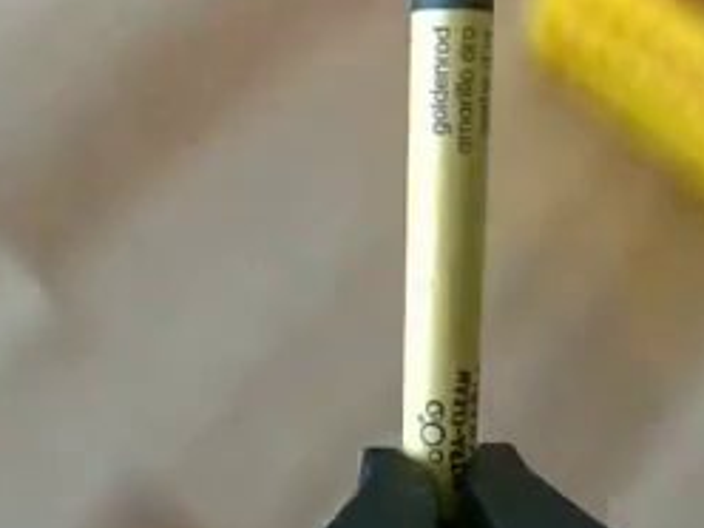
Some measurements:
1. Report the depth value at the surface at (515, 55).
25.5 centimeters
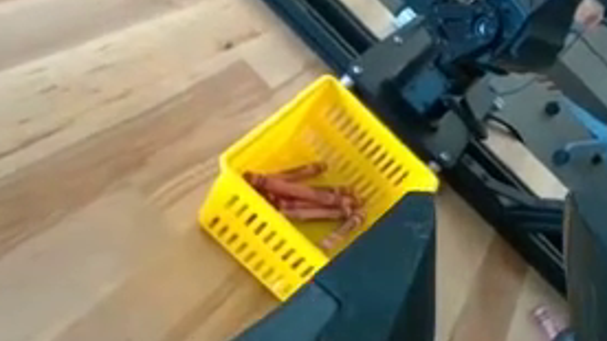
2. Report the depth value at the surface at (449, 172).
63.1 centimeters
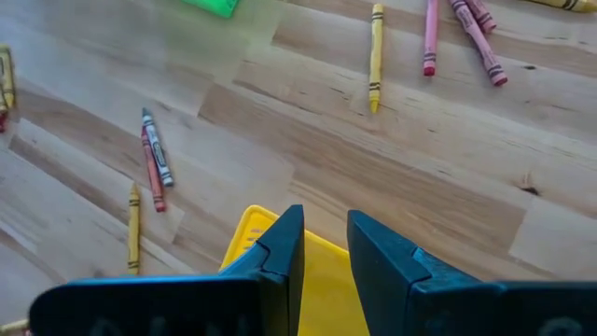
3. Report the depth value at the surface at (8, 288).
35.2 centimeters
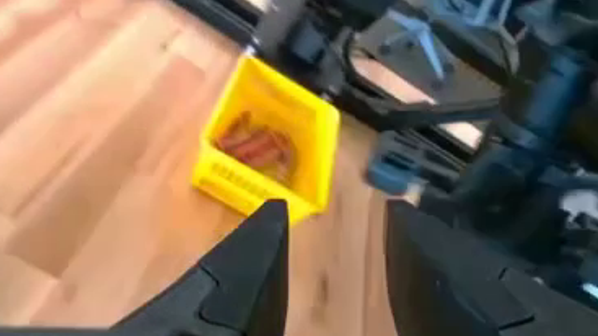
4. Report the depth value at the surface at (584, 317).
6.3 centimeters
